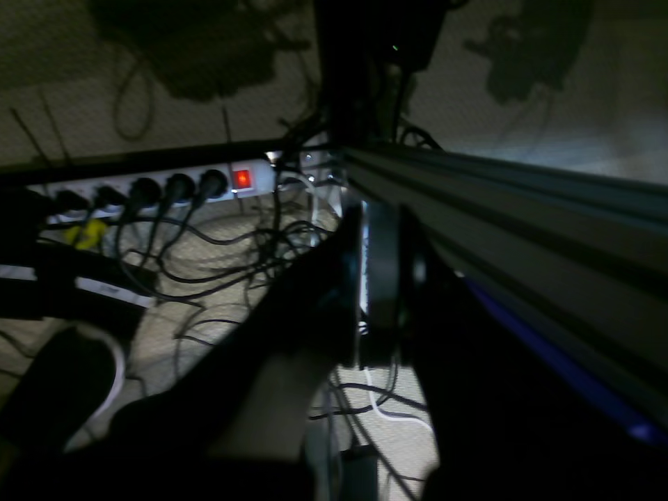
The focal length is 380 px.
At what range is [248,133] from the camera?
0.351 m

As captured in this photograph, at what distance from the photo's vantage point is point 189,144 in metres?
0.349

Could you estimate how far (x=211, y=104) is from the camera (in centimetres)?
34.1

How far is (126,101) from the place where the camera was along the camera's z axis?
1.090 feet

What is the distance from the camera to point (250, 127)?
0.350 meters

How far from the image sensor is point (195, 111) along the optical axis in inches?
13.44
